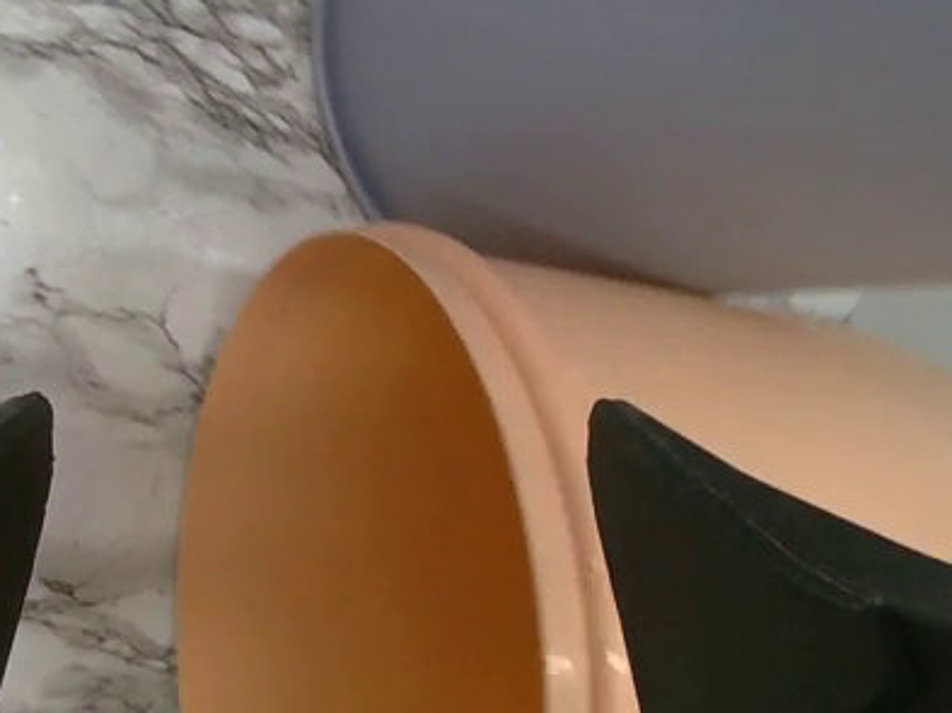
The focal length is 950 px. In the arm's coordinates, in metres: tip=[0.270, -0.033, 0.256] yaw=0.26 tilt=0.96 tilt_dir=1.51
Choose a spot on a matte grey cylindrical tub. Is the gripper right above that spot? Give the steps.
Matte grey cylindrical tub: at (735, 3)
Spot straight below the gripper: (86, 356)
Error right in the picture ~ 0.132 m
Error up in the picture ~ 0.096 m
Picture right, in the arm's axes = (cos(yaw), sin(yaw)) = (cos(0.26), sin(0.26)) = (0.966, 0.257)
Picture up, in the arm's axes = (-sin(yaw), cos(yaw)) = (-0.257, 0.966)
Move = error right * picture right + error up * picture up = 0.132 * (0.966, 0.257) + 0.096 * (-0.257, 0.966) = (0.103, 0.127) m
New position = tip + move = (0.270, -0.033) + (0.103, 0.127) = (0.373, 0.094) m
Distance to move = sqrt(0.103**2 + 0.127**2) = 0.164 m
Lined up (within 0.02 m)? 0.164 >= 0.02, so no
